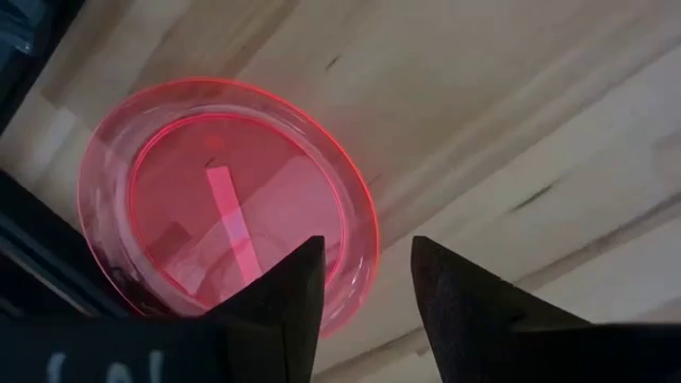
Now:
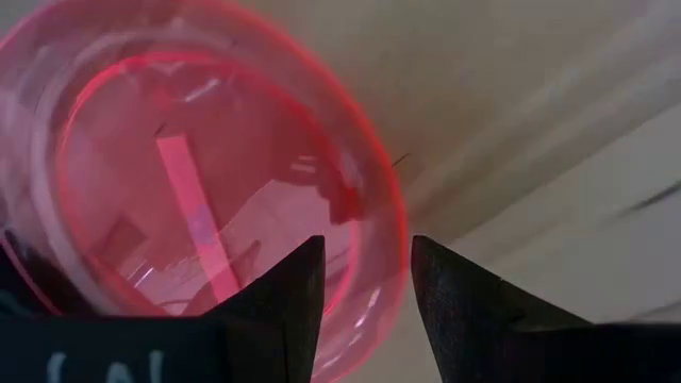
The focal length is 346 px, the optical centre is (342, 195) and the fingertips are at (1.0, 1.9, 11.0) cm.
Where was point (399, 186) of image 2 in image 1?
[373, 198]
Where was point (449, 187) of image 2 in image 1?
[410, 193]
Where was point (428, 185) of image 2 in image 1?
[394, 194]
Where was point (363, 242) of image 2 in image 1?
[351, 233]
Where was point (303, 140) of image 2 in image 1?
[312, 170]
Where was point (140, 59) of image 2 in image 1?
[195, 118]
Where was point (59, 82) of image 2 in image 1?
[138, 135]
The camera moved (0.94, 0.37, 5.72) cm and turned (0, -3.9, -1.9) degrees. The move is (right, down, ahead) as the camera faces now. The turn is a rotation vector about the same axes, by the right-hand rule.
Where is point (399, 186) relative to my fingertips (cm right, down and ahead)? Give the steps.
Match in image 1: (373, 198)
Lens distortion: small, but the shift is too small to rely on once the turn is undone
Depth: about 10.9 cm
Right of the camera = (x - centre x) * depth / focal length = (399 - 342) * 10.9 / 346 = 1.8 cm
Down from the camera = (y - centre y) * depth / focal length = (186 - 195) * 10.9 / 346 = -0.3 cm
From the fingertips = (right, down, depth) - fingertips = (1.8, -0.3, 10.9) - (1.0, 1.9, 11.0) = (0.8, -2.2, -0.1) cm
Between the fingers? no
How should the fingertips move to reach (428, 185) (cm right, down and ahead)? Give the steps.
Match in image 1: (394, 194)
Lens distortion: small, but the shift is too small to rely on once the turn is undone
Depth: about 10.7 cm
Right of the camera = (x - centre x) * depth / focal length = (428 - 342) * 10.7 / 346 = 2.7 cm
Down from the camera = (y - centre y) * depth / focal length = (185 - 195) * 10.7 / 346 = -0.3 cm
From the fingertips = (right, down, depth) - fingertips = (2.7, -0.3, 10.7) - (1.0, 1.9, 11.0) = (1.7, -2.2, -0.3) cm
Between the fingers? no
